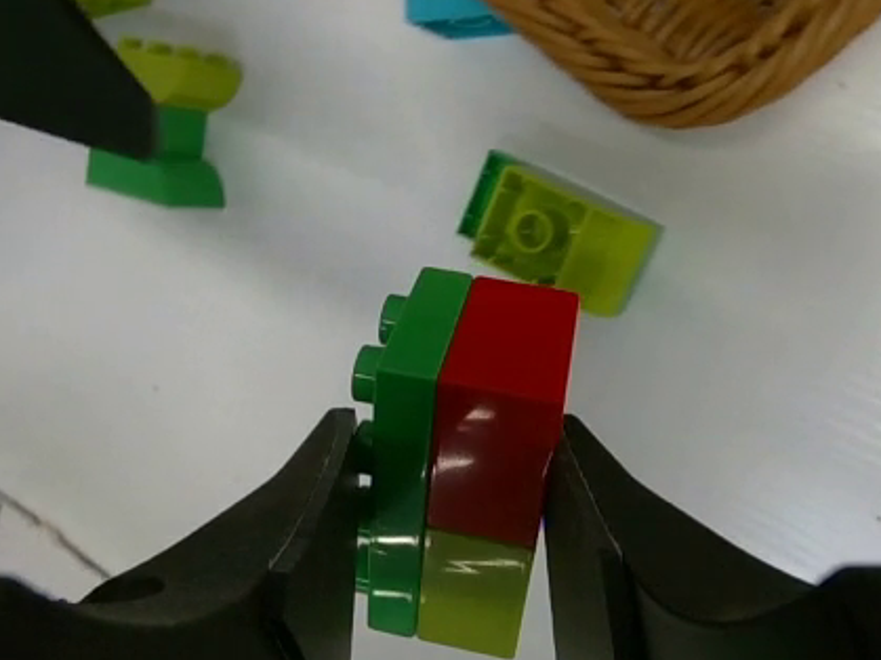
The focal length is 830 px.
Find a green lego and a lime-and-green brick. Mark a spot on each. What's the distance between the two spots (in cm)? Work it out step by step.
Green lego: at (396, 375), depth ≈ 12.2 cm
Lime-and-green brick: at (476, 579), depth ≈ 14.2 cm
Gap across the image ≈ 3.8 cm
Depth gap = 14.2 - 12.2 = 2.0 cm
Distance = sqrt(gap across the image^2 + depth gap^2) = sqrt(3.8^2 + 2.0^2) = 4.3 cm
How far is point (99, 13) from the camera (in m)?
0.36
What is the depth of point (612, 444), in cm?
28.3
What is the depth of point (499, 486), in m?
0.13
